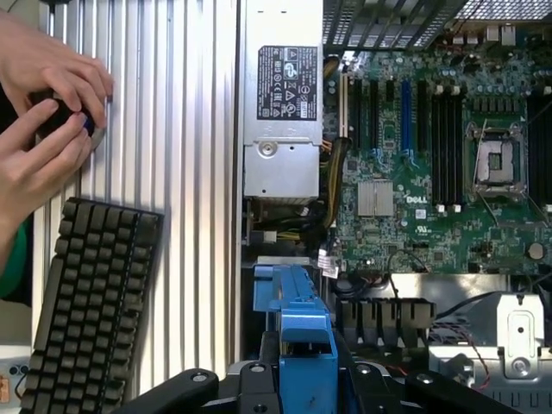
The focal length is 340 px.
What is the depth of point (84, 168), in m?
0.45
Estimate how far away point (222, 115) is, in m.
0.45
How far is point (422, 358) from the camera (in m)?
0.34
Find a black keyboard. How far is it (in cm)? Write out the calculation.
Position in the image: (102, 266)
Edge pixels: (43, 303), (138, 324)
Size in the image = √((138 - 43)² + (324 - 303)²) = 97 px
Real size ≈ 11.8 cm
Distance from the camera = focal length × real size / size in the image = 340 × 11.8 / 97 = 41.4 cm
